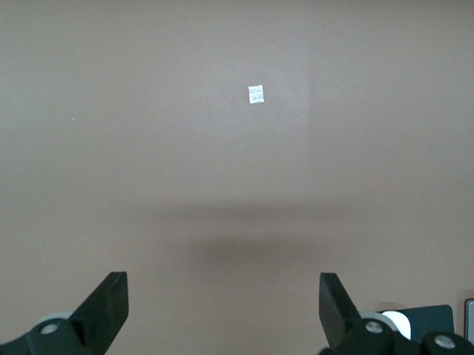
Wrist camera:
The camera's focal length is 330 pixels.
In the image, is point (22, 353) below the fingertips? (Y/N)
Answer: Y
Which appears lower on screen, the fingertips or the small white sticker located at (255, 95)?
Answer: the fingertips
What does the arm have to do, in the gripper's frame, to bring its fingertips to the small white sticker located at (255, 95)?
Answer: 2.9 cm right, 13.4 cm up, 41.1 cm forward
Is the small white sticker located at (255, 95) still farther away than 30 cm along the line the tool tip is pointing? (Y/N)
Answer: Y
